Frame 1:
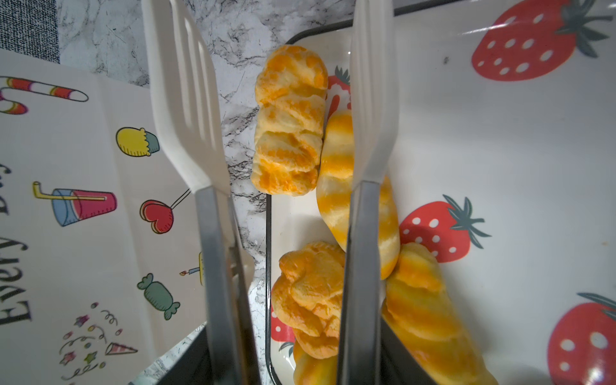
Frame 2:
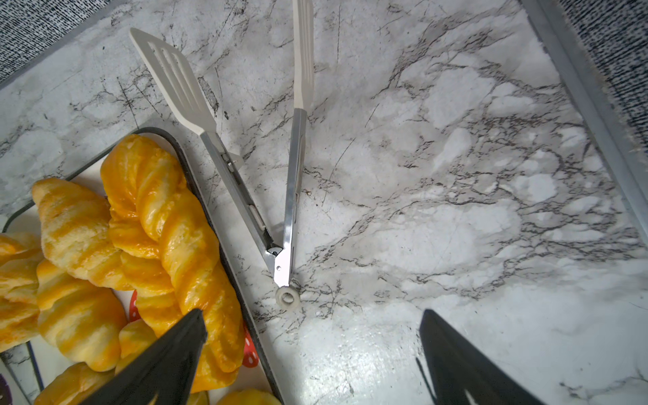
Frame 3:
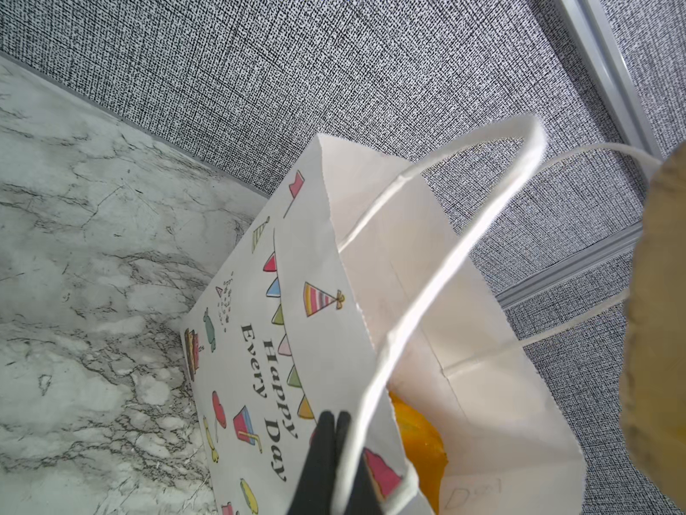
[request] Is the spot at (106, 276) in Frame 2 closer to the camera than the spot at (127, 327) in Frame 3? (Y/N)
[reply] Y.
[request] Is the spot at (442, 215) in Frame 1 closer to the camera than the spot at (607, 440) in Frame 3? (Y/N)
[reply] Y.
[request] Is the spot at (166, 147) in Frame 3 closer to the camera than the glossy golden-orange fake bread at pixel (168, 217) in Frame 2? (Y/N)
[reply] N.
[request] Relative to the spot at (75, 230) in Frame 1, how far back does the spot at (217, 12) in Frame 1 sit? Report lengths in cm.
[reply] 10.8
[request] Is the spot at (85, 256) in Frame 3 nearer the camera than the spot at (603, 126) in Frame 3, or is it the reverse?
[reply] spot at (85, 256) in Frame 3
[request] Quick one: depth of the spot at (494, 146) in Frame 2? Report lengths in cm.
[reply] 19.2
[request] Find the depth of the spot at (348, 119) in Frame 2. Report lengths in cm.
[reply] 21.6
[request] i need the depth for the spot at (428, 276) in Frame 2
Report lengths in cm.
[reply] 19.9
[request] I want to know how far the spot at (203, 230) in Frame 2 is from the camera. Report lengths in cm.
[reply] 20.6
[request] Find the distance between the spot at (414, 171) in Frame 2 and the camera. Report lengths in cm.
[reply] 20.4
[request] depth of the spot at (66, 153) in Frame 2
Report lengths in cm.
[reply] 27.8
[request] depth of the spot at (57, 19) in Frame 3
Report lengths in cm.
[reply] 34.5
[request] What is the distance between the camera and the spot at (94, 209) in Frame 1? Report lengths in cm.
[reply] 15.5
